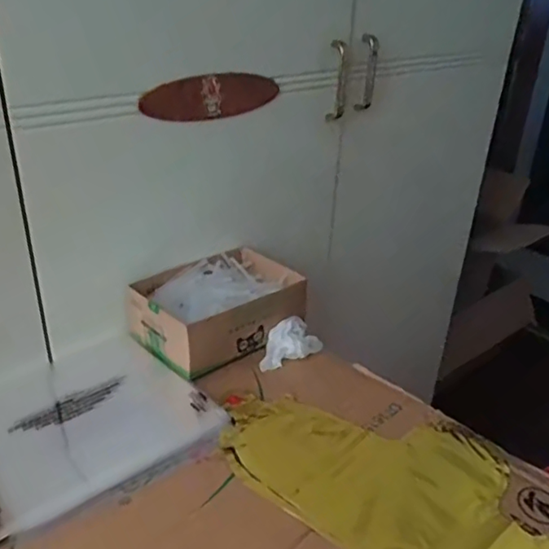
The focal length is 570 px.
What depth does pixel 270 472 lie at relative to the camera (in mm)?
514

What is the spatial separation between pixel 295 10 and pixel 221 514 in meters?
0.680

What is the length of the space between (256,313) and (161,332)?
0.111 meters

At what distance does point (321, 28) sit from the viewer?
0.819m

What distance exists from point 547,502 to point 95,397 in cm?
44.5

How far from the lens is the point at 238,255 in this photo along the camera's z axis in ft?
2.548

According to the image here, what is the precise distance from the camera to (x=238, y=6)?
2.777 ft

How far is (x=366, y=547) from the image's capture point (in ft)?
1.485

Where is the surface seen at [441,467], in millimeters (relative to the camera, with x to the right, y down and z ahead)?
(152, 174, 517)

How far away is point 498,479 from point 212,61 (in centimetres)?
70.7

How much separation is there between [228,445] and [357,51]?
0.569 metres

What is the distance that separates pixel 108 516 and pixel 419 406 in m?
0.326

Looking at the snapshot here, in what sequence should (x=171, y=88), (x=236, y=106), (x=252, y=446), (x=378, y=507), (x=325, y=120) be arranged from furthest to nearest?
(x=325, y=120), (x=236, y=106), (x=171, y=88), (x=252, y=446), (x=378, y=507)

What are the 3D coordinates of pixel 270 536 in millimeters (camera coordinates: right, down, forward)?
(-4, 211, 461)

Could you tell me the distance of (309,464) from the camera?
1.694 ft

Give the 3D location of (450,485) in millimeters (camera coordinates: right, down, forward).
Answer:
(154, 185, 499)

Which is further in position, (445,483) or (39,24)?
(39,24)

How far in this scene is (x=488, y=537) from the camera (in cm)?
46.3

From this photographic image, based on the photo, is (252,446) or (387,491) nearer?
(387,491)

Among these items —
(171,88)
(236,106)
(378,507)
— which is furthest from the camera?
(236,106)

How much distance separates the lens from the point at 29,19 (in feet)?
2.888

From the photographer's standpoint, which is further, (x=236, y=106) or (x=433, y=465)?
(x=236, y=106)

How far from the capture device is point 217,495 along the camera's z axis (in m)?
0.489
